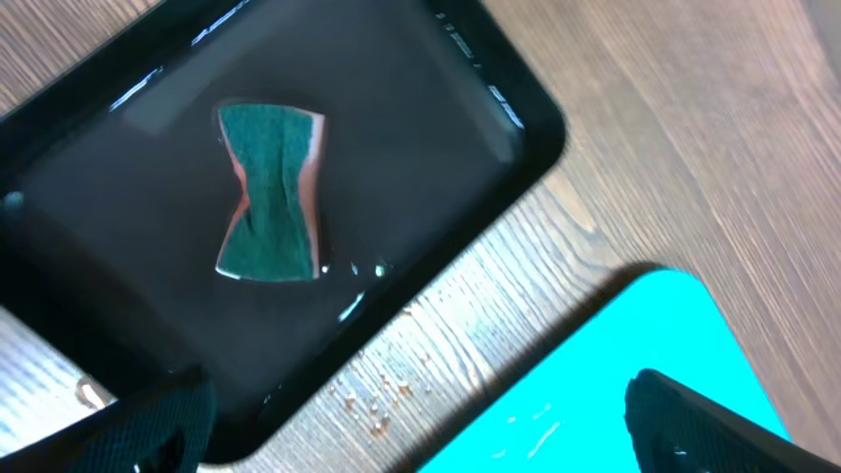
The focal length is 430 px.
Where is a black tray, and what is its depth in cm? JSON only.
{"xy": [408, 67], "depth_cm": 25.7}
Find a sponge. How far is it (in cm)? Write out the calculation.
Pixel: (272, 133)
Edges: (269, 281), (272, 105)
Apparent size = √((272 - 269)² + (281 - 105)²) = 176 px
True size ≈ 8.9 cm
Depth = focal length × true size / apparent size = 430 × 8.9 / 176 = 21.7 cm
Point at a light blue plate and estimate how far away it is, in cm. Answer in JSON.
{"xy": [549, 428], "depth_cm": 30.5}
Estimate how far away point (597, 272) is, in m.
0.307
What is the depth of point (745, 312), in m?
0.346
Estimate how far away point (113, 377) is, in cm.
20.7
